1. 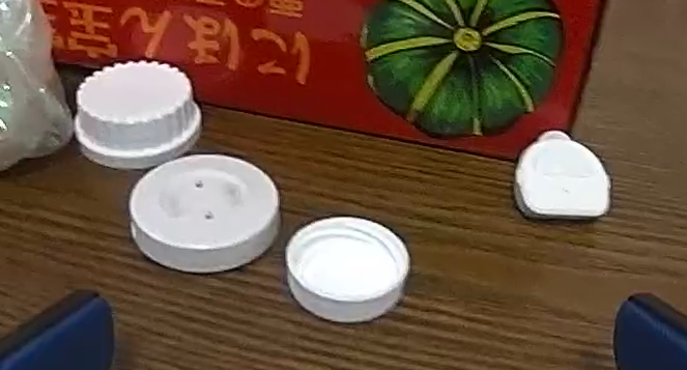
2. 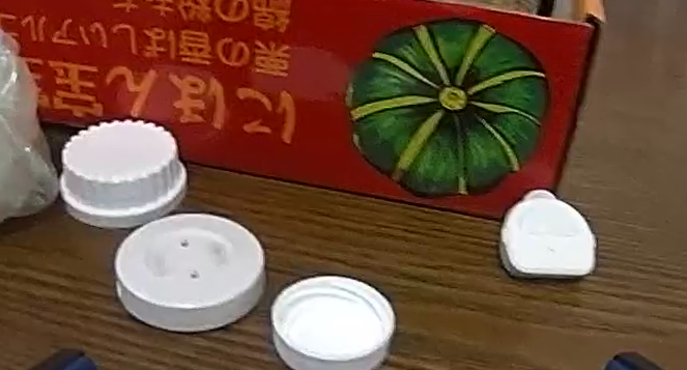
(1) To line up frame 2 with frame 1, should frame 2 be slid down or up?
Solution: up
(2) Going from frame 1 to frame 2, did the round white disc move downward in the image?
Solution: yes
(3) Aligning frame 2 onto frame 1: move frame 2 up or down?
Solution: up
